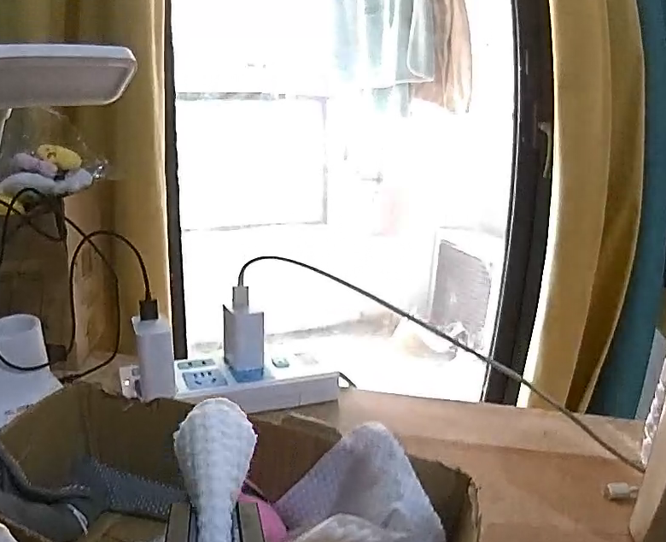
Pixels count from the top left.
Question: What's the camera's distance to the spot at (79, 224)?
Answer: 49.9 centimeters

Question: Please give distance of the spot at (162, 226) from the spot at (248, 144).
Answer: 149.9 centimeters

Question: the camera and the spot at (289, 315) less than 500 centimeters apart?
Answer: yes

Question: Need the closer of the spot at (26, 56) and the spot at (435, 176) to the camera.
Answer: the spot at (26, 56)

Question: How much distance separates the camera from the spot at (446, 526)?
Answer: 25.4 centimeters

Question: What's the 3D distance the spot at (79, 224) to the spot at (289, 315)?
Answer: 175.6 centimeters

